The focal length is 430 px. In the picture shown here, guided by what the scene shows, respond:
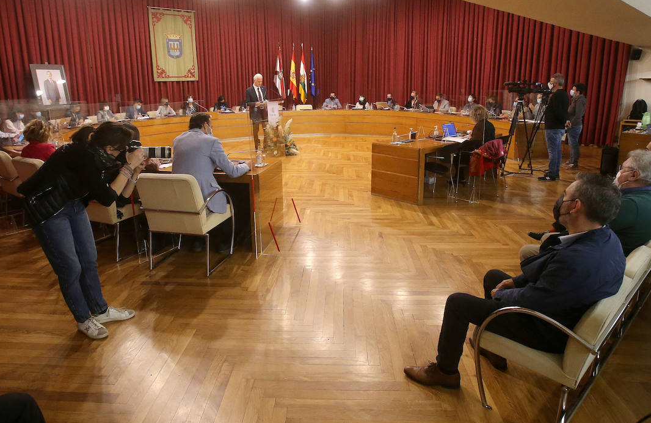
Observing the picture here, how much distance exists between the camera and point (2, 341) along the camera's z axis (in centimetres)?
255

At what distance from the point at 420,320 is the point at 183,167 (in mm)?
2054

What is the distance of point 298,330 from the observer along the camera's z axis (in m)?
2.65

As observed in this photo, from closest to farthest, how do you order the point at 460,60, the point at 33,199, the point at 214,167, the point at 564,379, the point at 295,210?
the point at 564,379 → the point at 33,199 → the point at 214,167 → the point at 295,210 → the point at 460,60

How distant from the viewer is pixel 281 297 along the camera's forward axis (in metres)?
3.02

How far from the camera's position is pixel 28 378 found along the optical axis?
224 cm

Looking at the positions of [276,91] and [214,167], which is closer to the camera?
[214,167]

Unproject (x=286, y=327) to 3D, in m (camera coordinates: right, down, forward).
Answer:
(-0.25, 0.71, 2.68)

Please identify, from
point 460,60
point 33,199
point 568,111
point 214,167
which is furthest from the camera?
point 460,60

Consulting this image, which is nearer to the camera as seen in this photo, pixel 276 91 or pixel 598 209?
pixel 598 209

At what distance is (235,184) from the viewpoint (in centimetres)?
391

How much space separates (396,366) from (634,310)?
157 centimetres

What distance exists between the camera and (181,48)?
1024 centimetres

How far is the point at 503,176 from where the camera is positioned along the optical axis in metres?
5.86

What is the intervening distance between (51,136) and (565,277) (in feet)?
15.6

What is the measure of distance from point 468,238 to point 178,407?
2.95 metres

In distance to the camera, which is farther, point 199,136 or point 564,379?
point 199,136

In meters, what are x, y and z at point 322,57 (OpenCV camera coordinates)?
(-0.11, -4.80, 13.01)

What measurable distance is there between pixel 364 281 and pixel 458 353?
1.21 meters

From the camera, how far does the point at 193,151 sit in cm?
324

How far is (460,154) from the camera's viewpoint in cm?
538

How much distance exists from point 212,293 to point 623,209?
2594 millimetres

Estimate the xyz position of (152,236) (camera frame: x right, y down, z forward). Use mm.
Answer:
(-1556, 224, 3843)
